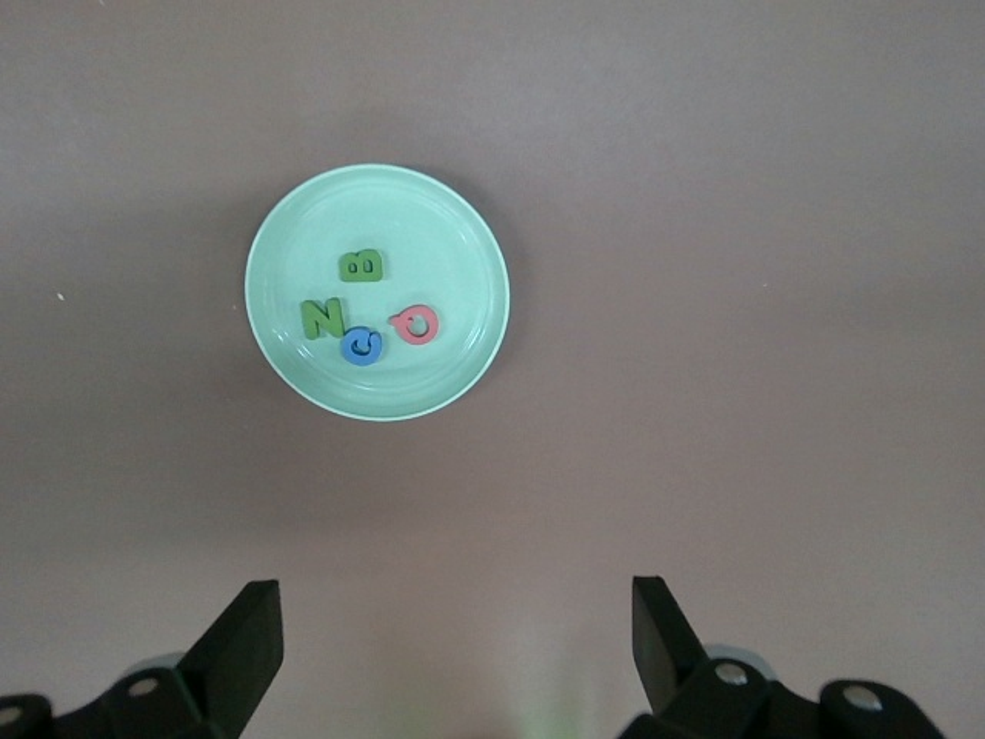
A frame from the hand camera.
On the wrist cam picture, the pale mint-green plate at 439,250 is away from where the fingers aim, vertically, by twelve centimetres up.
For the fingertips to be even with the pale mint-green plate at 439,250, the arm must advance thirty-one centimetres.
Lining my fingers up with the pale mint-green plate at 439,250 takes a sideways move of three centimetres left.
